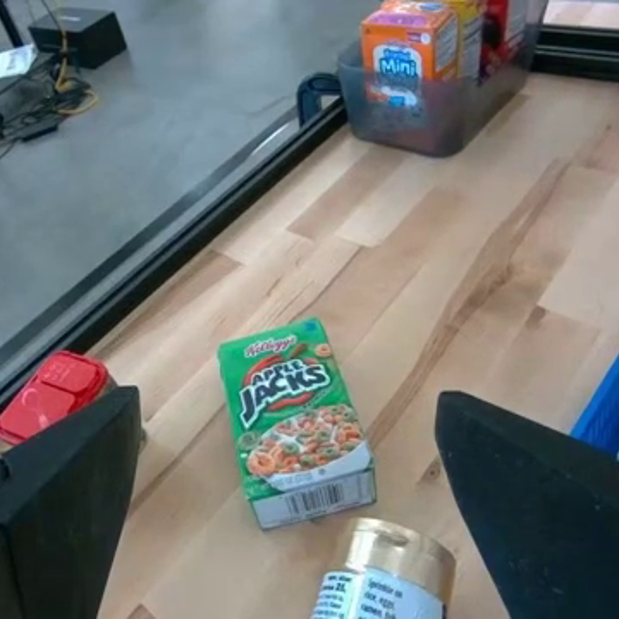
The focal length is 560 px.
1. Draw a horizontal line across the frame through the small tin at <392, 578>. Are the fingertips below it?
no
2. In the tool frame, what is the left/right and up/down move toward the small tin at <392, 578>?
6.0 centimetres right, then 14.4 centimetres down
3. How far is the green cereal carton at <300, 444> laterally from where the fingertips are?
2.5 centimetres right
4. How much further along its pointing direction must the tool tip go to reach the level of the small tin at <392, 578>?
10.0 centimetres
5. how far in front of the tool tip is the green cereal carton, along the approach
18.4 centimetres
